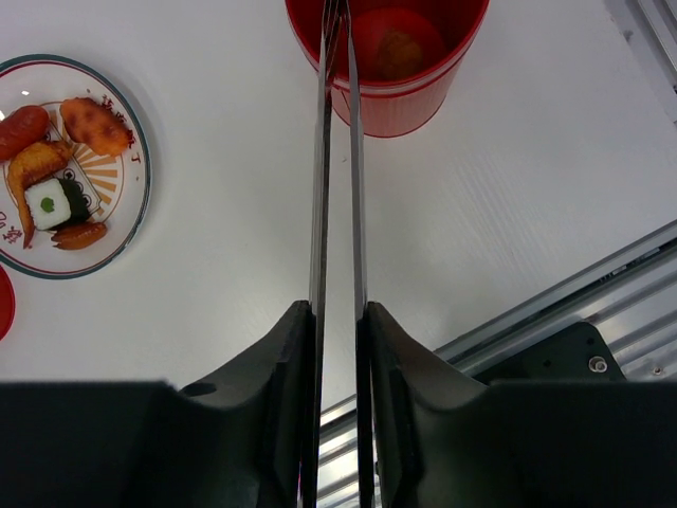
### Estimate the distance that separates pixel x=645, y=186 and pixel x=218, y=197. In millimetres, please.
365 millimetres.

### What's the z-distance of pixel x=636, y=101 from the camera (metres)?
0.331 metres.

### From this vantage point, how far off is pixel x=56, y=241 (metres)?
0.386 metres.

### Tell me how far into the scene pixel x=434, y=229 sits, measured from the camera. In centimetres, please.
36.0 centimetres.

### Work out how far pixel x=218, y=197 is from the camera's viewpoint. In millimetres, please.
378 millimetres.

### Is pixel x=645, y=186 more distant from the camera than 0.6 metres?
No.

